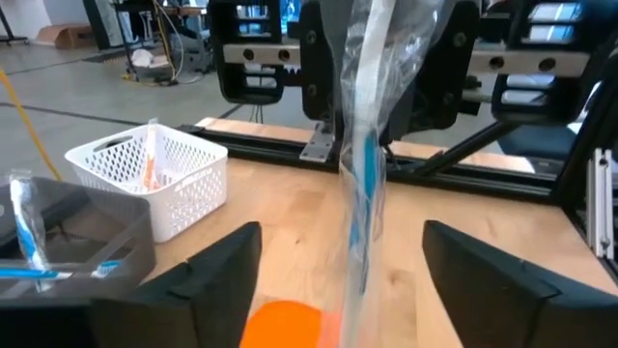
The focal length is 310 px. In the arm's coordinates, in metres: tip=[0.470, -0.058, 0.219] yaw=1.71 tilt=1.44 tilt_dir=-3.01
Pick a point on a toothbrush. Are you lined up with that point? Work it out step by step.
Toothbrush: at (368, 93)
Going straight down, the gripper lands at: (340, 231)
Offset right in the picture ~ 0.005 m
Offset up in the picture ~ 0.003 m
Picture right, in the arm's axes = (cos(yaw), sin(yaw)) = (cos(1.71), sin(1.71)) = (-0.139, 0.990)
Picture up, in the arm's axes = (-sin(yaw), cos(yaw)) = (-0.990, -0.139)
Move = offset right * picture right + offset up * picture up = 0.005 * (-0.139, 0.990) + 0.003 * (-0.990, -0.139) = (-0.004, 0.005) m
New position = tip + move = (0.470, -0.058) + (-0.004, 0.005) = (0.466, -0.053) m
Distance to move = sqrt((-0.004)**2 + 0.005**2) = 0.006 m
Lined up (within 0.02 m)? 0.006 < 0.02, so yes
